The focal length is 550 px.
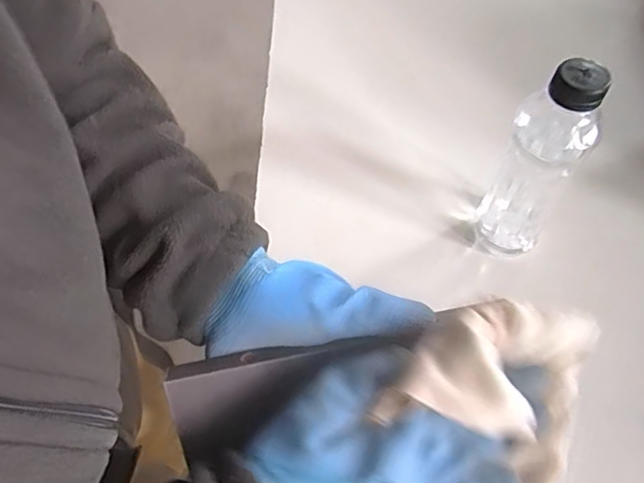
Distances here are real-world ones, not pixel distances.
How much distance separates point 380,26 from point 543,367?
2.258 feet

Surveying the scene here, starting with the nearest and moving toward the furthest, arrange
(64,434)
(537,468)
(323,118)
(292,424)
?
(64,434) < (292,424) < (537,468) < (323,118)

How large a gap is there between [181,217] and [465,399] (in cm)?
17.4

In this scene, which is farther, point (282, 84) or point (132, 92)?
point (282, 84)

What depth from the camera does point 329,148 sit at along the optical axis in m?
0.671

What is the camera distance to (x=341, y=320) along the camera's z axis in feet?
0.977

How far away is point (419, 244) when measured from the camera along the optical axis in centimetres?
60.2

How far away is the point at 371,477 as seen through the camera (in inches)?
10.44

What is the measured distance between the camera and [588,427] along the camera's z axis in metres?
0.521

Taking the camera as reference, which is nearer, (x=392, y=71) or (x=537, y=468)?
(x=537, y=468)

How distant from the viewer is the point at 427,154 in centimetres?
66.8

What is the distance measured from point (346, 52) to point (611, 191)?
1.344 feet

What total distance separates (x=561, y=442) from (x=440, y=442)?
8.7cm

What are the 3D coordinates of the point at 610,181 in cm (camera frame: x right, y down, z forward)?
(33.0, -6.9, 62.7)

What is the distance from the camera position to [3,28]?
0.679ft

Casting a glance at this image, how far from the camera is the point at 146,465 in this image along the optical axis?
618 millimetres

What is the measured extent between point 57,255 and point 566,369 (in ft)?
0.912

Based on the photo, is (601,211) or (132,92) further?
(601,211)

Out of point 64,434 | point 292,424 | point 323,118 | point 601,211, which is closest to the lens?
point 64,434

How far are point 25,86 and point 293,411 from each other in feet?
0.629

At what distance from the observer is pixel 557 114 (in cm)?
47.4

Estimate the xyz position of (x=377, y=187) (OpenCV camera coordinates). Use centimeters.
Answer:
(6.4, -6.2, 63.6)

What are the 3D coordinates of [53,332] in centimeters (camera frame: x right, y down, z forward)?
(-10.7, 3.6, 22.0)
